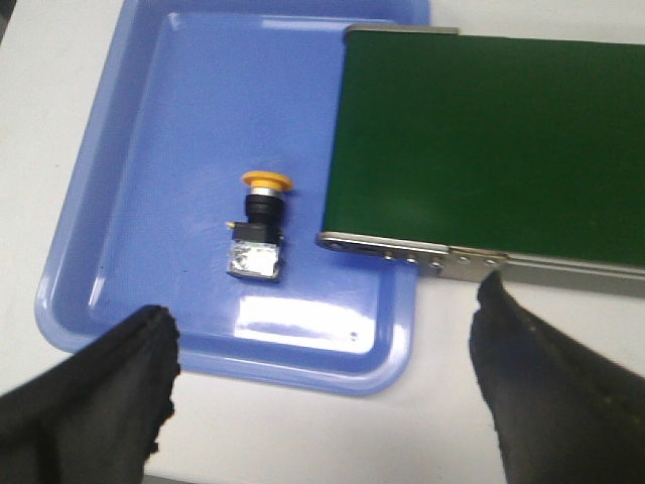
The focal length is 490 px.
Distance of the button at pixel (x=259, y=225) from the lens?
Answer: 34.9 centimeters
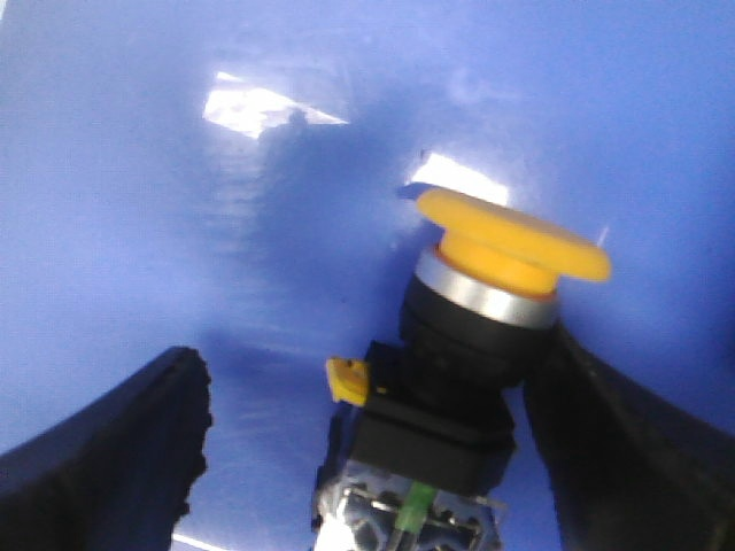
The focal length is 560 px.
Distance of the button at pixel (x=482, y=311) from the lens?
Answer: 10.2 centimeters
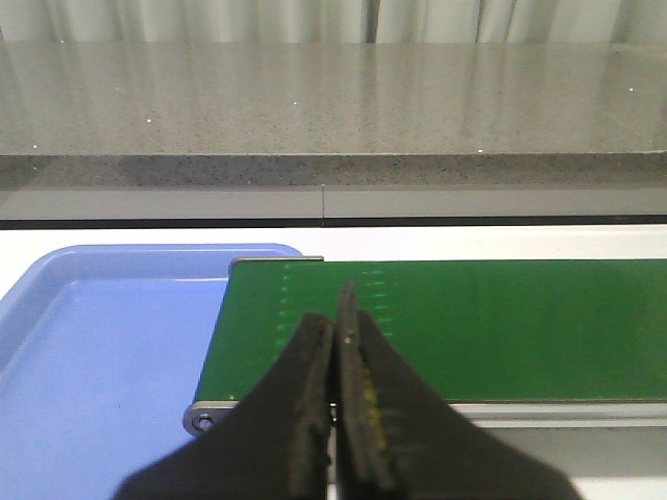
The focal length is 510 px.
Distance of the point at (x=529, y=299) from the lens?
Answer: 39.0 centimeters
